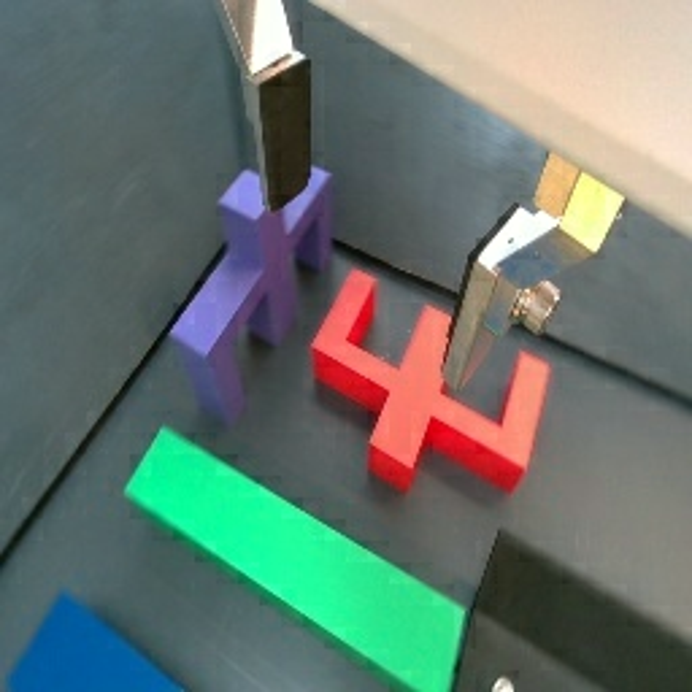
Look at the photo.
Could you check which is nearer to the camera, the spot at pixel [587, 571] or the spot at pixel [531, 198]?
the spot at pixel [587, 571]
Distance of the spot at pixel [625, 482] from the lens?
28.5 cm
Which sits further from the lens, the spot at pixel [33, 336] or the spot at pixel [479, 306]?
the spot at pixel [33, 336]
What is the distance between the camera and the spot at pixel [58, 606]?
22.3 cm
